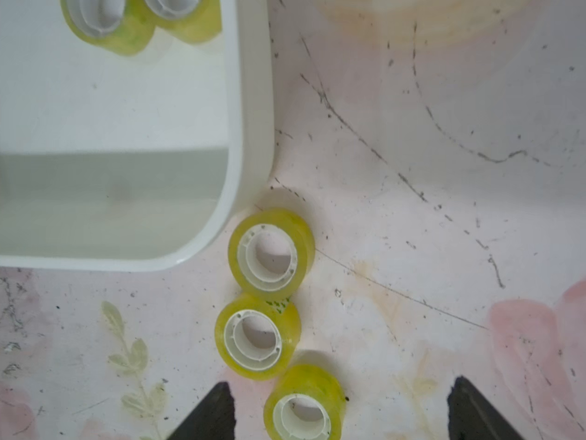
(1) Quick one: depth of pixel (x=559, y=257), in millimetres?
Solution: About 143 mm
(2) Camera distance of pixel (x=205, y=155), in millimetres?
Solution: About 193 mm
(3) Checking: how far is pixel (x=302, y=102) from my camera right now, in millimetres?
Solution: About 172 mm
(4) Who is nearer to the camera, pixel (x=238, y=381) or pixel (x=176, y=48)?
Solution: Pixel (x=176, y=48)
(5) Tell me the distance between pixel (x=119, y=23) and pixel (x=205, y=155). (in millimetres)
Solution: About 72 mm
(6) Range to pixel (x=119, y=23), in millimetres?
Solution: About 176 mm
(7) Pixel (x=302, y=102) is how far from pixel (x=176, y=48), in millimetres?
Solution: About 79 mm
